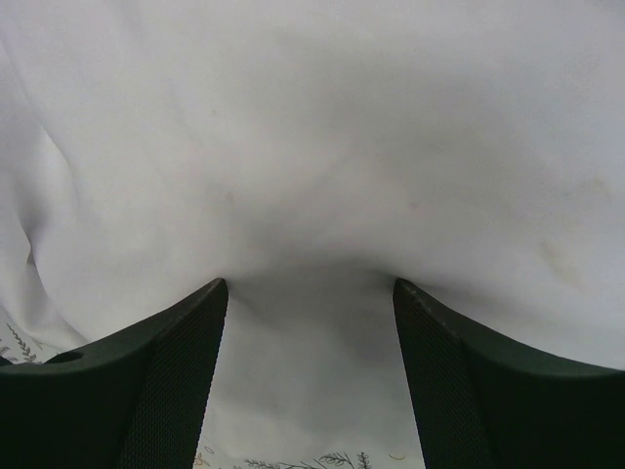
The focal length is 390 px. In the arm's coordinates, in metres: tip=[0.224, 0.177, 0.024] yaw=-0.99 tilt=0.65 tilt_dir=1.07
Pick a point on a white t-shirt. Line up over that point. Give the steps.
White t-shirt: at (311, 151)
Going straight down, the gripper lands at: (321, 274)
Gap right in the image ≈ -0.004 m
Gap up in the image ≈ 0.050 m
Image right, in the arm's axes = (cos(yaw), sin(yaw)) = (cos(-0.99), sin(-0.99)) = (0.549, -0.836)
Image up, in the arm's axes = (-sin(yaw), cos(yaw)) = (0.836, 0.549)
Move = gap right × image right + gap up × image up = -0.004 × (0.549, -0.836) + 0.050 × (0.836, 0.549) = (0.040, 0.031) m
New position = tip + move = (0.224, 0.177) + (0.040, 0.031) = (0.264, 0.208) m
Length of the move = √(0.040² + 0.031²) = 0.051 m
Lined up to begin with (within 0.02 m)? 0.051 ≥ 0.02, so no
